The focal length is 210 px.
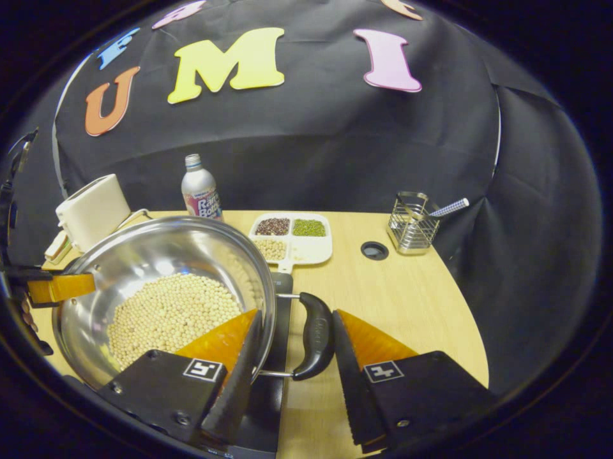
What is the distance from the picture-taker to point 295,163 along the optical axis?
21.42 inches

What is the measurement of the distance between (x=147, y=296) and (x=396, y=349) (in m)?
0.257

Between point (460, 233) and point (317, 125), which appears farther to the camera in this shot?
point (460, 233)

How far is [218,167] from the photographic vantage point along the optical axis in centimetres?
54.3

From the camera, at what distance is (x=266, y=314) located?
13.1 cm

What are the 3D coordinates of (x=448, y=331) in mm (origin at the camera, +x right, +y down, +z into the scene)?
(209, 164, 207)

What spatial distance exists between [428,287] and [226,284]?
304mm

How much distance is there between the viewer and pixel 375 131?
18.87 inches

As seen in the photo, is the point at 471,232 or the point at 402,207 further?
the point at 471,232

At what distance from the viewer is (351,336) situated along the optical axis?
0.099m

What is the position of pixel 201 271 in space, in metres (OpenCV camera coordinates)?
(-0.125, 0.057, 0.218)

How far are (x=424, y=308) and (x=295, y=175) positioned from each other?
486 millimetres

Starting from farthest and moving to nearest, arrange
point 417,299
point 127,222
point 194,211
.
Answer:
point 127,222 → point 194,211 → point 417,299

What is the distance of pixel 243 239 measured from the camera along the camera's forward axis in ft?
0.619

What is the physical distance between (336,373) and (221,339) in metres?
0.160

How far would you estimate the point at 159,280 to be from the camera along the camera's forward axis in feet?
0.668

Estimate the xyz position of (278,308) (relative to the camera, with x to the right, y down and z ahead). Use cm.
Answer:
(-3.1, 10.2, 21.6)

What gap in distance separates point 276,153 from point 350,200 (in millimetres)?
269

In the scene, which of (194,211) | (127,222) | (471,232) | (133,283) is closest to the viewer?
(133,283)

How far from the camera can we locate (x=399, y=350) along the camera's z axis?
7.7 centimetres

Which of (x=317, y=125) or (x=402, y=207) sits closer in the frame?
(x=402, y=207)

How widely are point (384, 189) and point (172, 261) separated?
22.71 inches

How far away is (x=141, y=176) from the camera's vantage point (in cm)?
53.0
